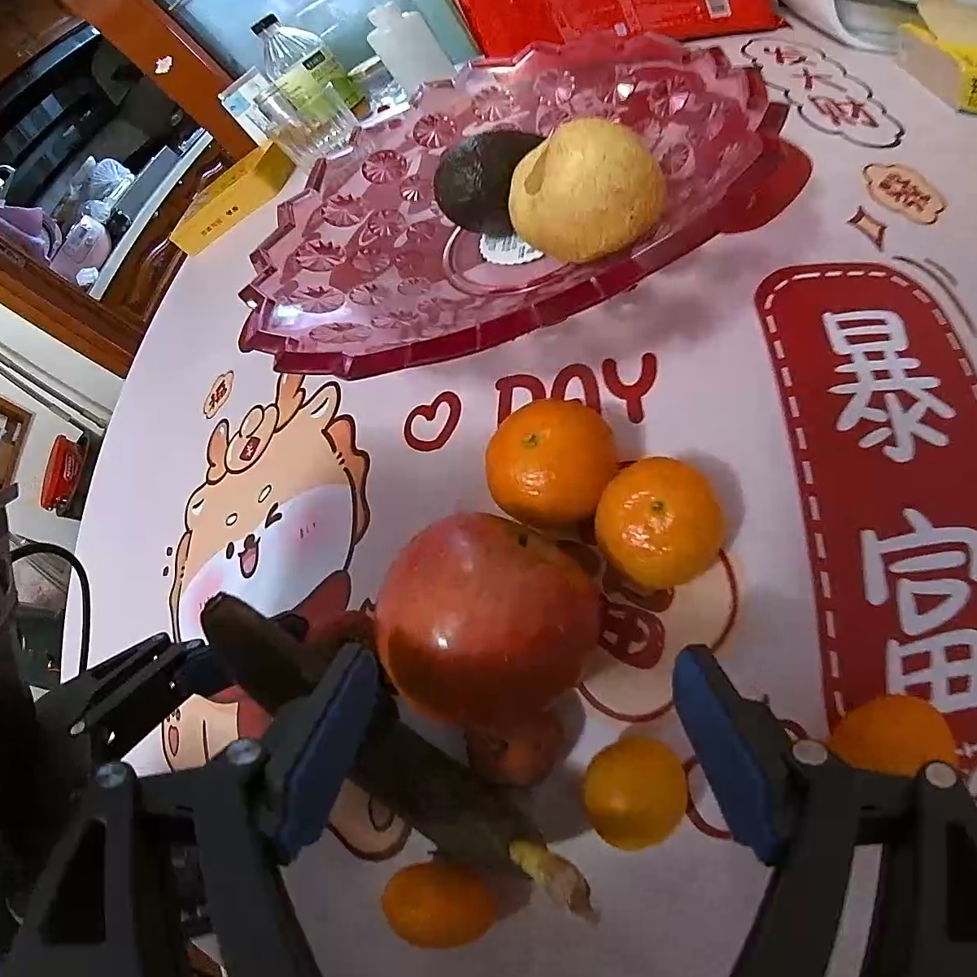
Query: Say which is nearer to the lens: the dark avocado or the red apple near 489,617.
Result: the red apple
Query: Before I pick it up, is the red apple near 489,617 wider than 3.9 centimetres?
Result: yep
